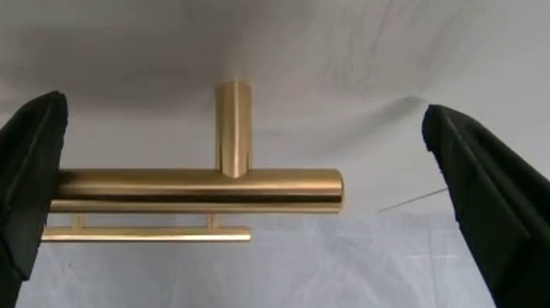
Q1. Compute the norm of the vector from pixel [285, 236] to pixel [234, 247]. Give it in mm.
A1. 60 mm.

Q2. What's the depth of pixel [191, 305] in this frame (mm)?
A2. 535 mm.

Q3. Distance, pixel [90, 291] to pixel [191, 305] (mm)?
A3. 114 mm.

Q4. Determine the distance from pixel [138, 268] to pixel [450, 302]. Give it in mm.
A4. 355 mm.

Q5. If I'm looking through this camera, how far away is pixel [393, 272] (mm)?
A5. 574 mm.

